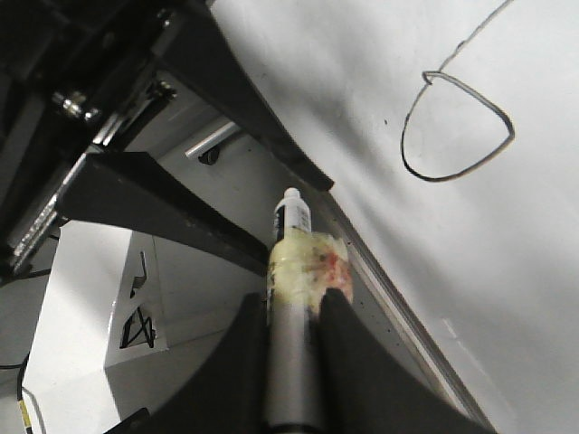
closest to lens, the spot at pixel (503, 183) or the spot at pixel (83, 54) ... The spot at pixel (83, 54).
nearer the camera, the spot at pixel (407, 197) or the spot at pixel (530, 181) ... The spot at pixel (530, 181).
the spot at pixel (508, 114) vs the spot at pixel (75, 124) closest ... The spot at pixel (75, 124).
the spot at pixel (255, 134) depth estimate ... 15.3 centimeters.
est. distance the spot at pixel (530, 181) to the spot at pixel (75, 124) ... 18.0 centimeters.
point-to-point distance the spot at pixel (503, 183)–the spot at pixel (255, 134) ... 12.0 centimeters.
